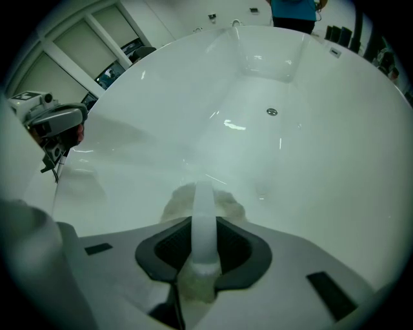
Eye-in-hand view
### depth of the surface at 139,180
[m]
0.397 m

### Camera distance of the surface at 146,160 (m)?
0.416 m

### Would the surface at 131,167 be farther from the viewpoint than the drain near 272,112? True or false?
false

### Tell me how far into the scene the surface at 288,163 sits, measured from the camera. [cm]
35.9 cm

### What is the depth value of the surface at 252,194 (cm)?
37.5 cm

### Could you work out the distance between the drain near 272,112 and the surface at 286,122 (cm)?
9.6 cm

